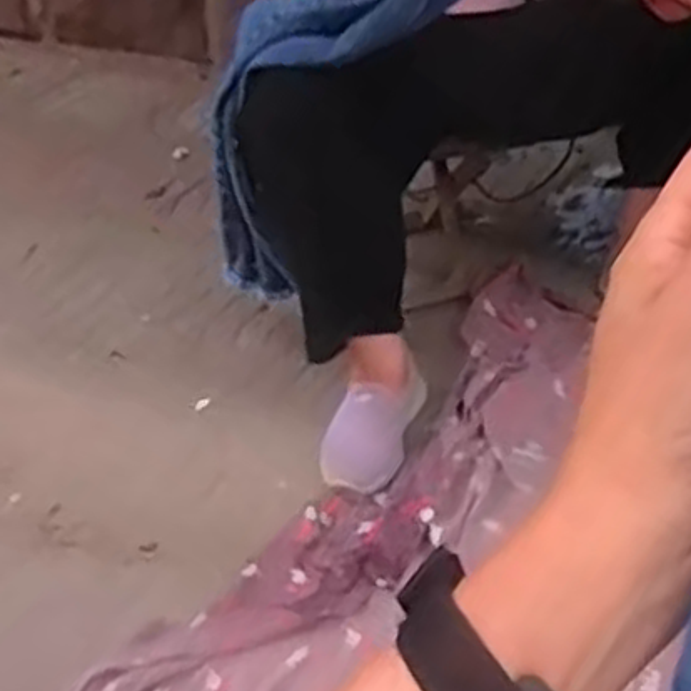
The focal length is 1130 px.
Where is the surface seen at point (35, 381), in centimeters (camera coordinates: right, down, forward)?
(-42.9, 5.0, 160.2)

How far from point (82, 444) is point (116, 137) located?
0.845 metres

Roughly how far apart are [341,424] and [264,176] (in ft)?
1.023

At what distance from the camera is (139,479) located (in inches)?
56.04

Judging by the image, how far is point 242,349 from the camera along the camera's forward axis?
1.545 metres

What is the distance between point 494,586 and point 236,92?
96.5 centimetres

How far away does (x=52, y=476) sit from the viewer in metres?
1.472

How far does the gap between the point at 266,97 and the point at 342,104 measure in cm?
9.3

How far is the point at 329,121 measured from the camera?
1245 mm

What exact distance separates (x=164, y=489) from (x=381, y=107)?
53.2 centimetres

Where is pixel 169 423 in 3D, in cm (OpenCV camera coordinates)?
(-22.4, 9.9, 146.3)

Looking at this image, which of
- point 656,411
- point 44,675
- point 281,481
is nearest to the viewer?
point 656,411

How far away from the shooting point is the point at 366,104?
1.266 metres

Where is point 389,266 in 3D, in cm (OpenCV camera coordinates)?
(5.3, -9.4, 134.4)

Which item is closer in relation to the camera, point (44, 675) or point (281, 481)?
point (44, 675)

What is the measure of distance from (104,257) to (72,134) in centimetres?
53.3

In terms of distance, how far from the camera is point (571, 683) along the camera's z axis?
0.306 metres

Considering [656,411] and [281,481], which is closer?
[656,411]

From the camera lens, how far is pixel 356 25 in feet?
3.630

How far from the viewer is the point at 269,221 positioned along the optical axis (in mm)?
1244

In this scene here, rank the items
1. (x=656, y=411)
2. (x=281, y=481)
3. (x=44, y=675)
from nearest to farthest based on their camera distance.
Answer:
(x=656, y=411) < (x=44, y=675) < (x=281, y=481)

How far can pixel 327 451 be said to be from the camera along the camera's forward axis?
133.7cm
